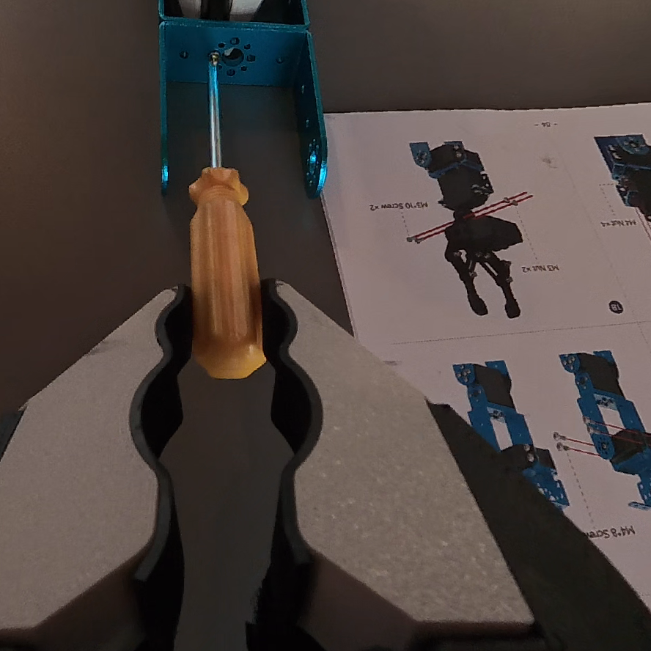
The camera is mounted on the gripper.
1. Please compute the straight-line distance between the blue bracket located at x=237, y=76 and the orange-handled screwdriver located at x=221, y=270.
~12.5 cm
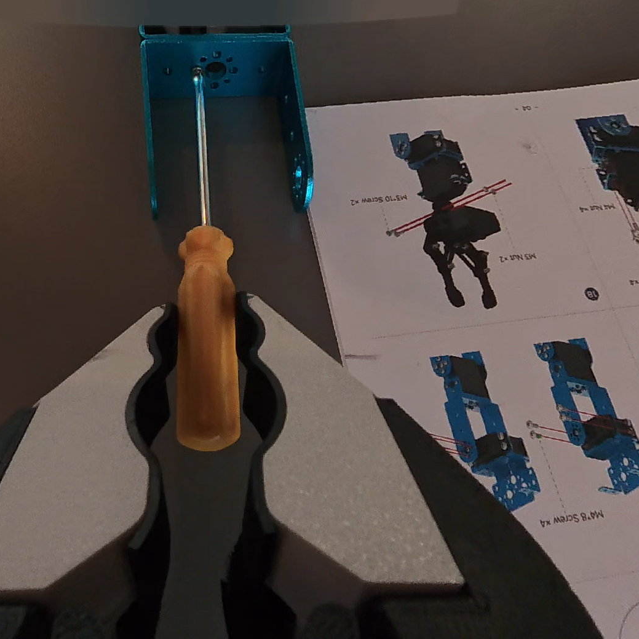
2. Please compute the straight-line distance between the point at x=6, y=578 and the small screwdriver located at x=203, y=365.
~7.7 cm
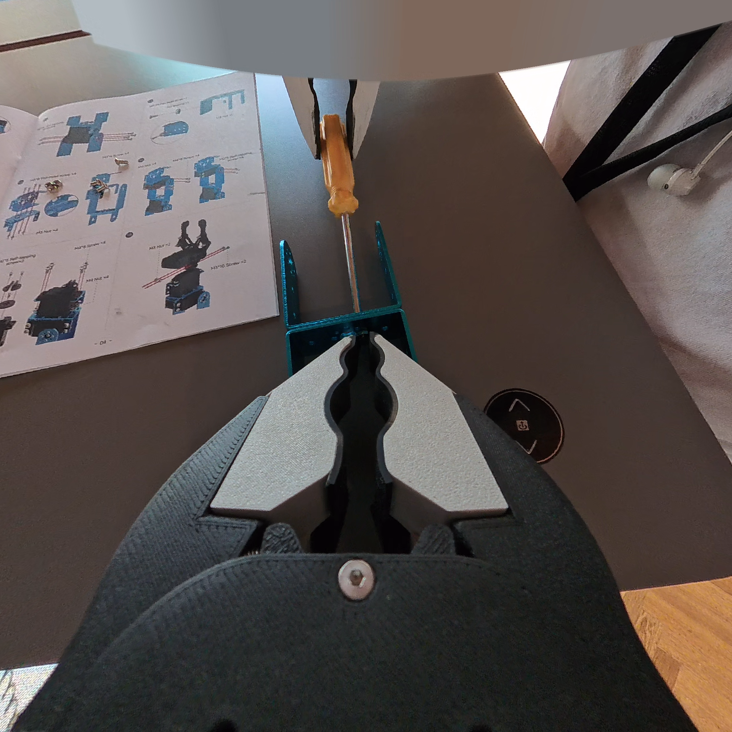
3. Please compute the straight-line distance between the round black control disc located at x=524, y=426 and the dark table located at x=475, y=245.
~10.9 cm
